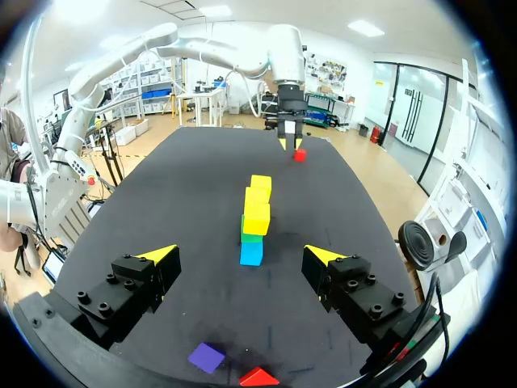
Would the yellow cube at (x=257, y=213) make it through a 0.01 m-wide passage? No.
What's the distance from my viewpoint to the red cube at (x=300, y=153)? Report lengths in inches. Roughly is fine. Close to 19 in.
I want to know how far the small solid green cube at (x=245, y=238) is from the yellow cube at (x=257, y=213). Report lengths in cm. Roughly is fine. The distance is about 5 cm.
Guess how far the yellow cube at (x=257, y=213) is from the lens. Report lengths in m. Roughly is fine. About 0.20 m from the camera.
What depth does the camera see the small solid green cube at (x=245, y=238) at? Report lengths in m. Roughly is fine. 0.23 m, roughly.
